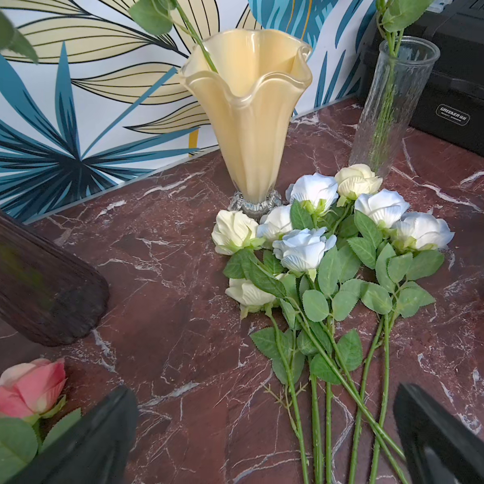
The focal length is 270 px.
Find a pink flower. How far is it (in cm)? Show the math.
Position in the image: (27, 393)
Opposite edges: (12, 366), (26, 417)
Size in the image = sqrt((26 - 12)^2 + (417 - 366)^2) = 53 px
Physical size: about 5.3 cm
Distance from the camera = focal length * physical size / size in the image = 270 * 5.3 / 53 = 27.0 cm
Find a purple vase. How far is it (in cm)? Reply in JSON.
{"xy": [45, 292], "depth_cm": 29.2}
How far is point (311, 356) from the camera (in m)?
0.328
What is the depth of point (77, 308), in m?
0.332
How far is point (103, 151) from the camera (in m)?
0.488
